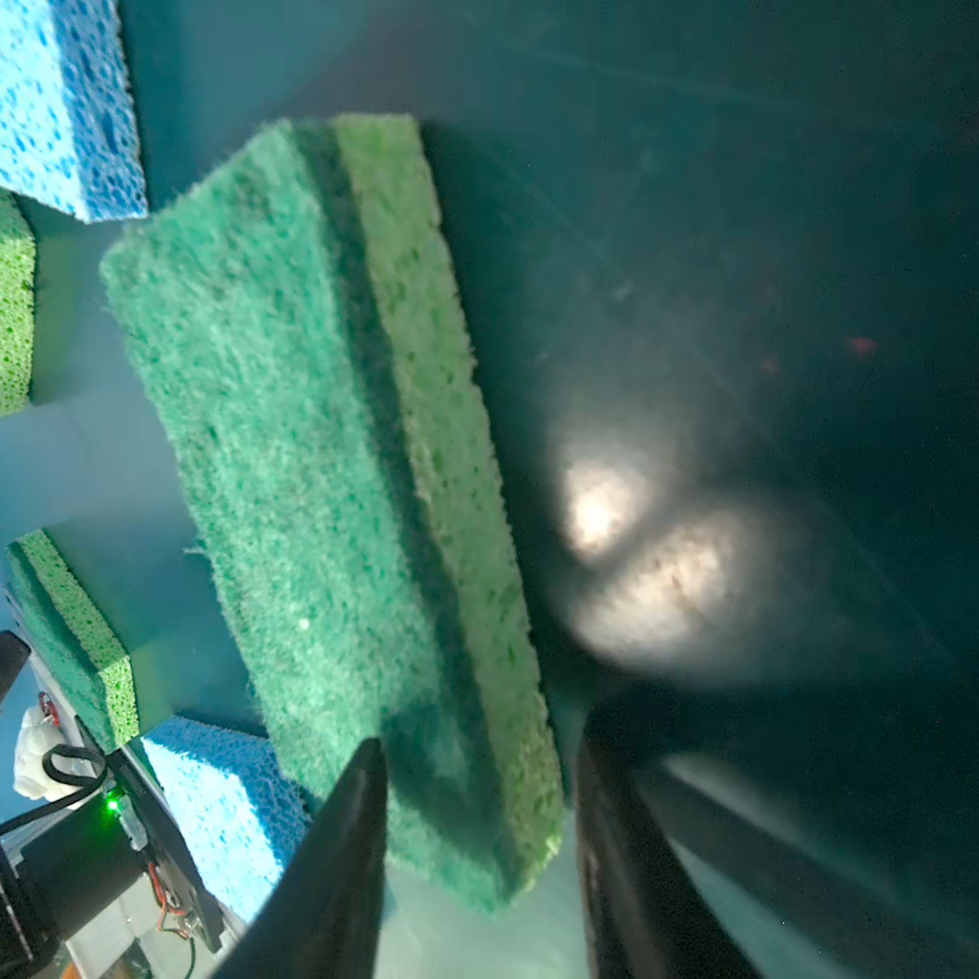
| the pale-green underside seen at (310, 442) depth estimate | 0.079 m. |
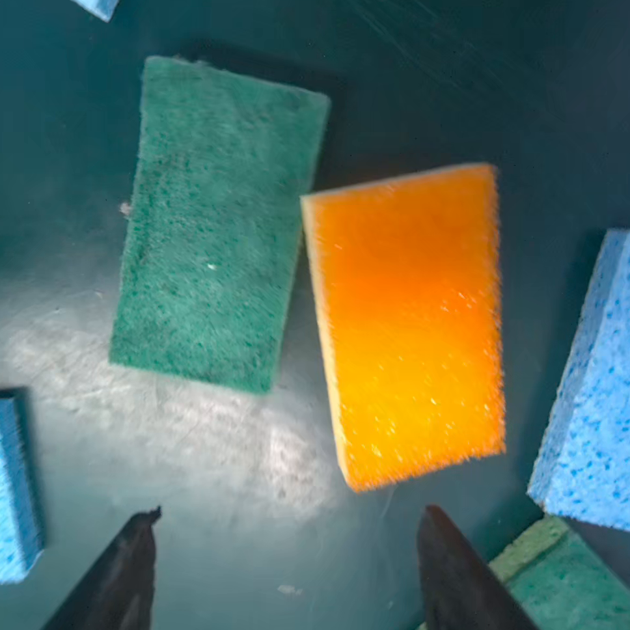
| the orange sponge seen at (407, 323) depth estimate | 0.175 m. |
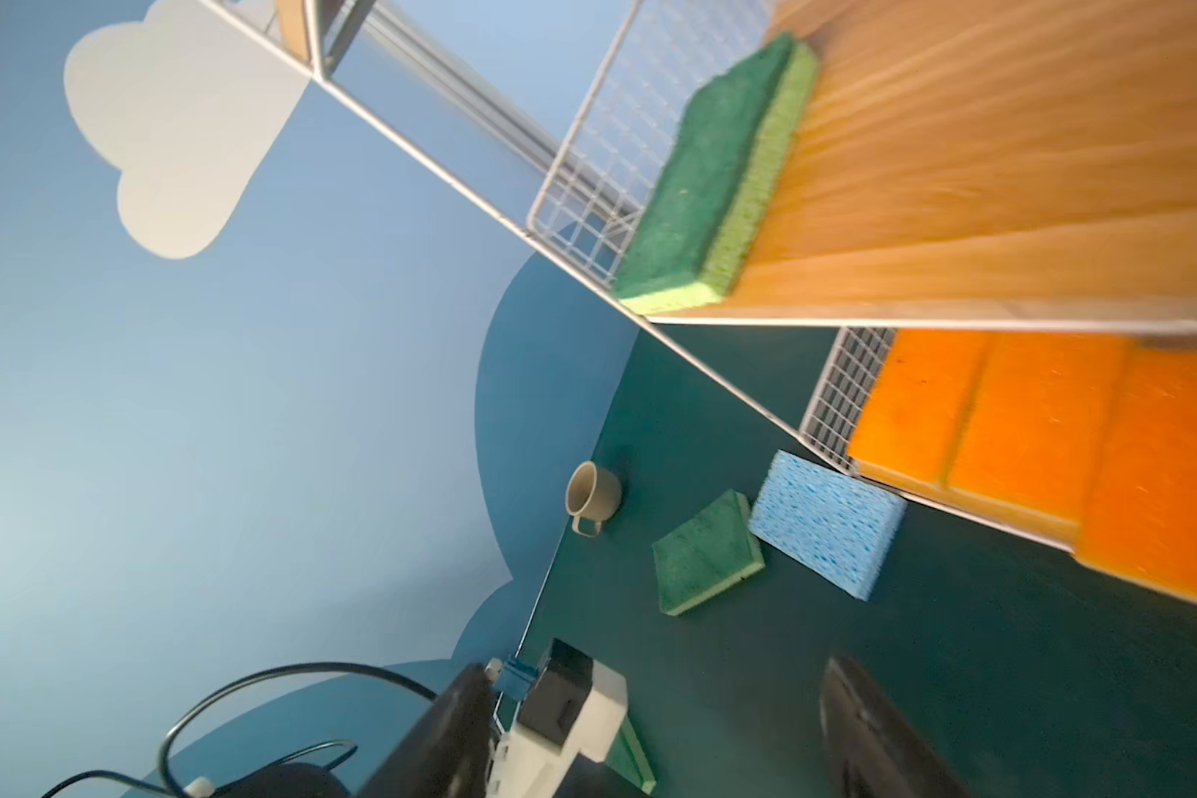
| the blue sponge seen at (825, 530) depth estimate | 0.393 m. |
